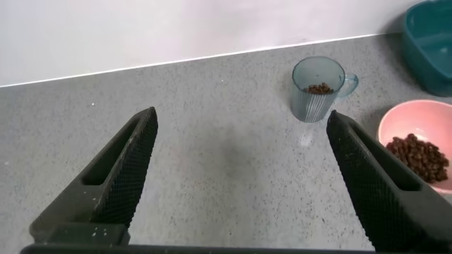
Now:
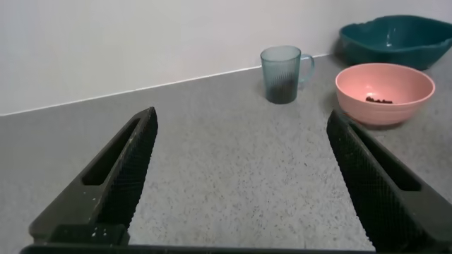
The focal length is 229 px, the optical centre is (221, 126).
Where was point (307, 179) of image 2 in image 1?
[322, 243]
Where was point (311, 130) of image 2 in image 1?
[337, 172]
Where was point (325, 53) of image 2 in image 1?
[374, 33]
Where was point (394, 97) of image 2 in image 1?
[445, 143]
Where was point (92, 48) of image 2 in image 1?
[75, 23]
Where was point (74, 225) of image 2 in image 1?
on the gripper
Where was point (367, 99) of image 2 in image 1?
[411, 137]
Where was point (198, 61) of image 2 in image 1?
[211, 38]
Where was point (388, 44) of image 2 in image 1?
out of view
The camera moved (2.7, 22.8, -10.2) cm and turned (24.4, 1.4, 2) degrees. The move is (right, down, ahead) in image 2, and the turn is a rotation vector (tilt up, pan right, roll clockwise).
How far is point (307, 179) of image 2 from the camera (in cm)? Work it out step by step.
Same point in image 1: (322, 243)
Lens distortion: small
Corrected for the turn = (322, 243) rotated by (-24.4, -1.4, -2) degrees = (364, 404)
Shift in y = 404 − 179 = 225 px
Pixels from centre = 404 − 126 = 278 px
Depth = (focal length × move down − pixels from centre × move ahead) ÷ shift = (229 × 22.8 − 278 × (-10.2)) ÷ 225 = (5221.2 − (-2835.6)) ÷ 225 = 8056.8 ÷ 225 = 35.8 cm
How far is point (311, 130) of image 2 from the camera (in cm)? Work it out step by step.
Same point in image 1: (337, 172)
Lens distortion: small
Corrected for the turn = (337, 172) rotated by (-24.4, -1.4, -2) degrees = (356, 284)
Shift in y = 284 − 130 = 154 px
Pixels from centre = 284 − 126 = 158 px
Depth = (focal length × move down − pixels from centre × move ahead) ÷ shift = (229 × 22.8 − 158 × (-10.2)) ÷ 154 = (5221.2 − (-1611.6)) ÷ 154 = 6832.8 ÷ 154 = 44.4 cm
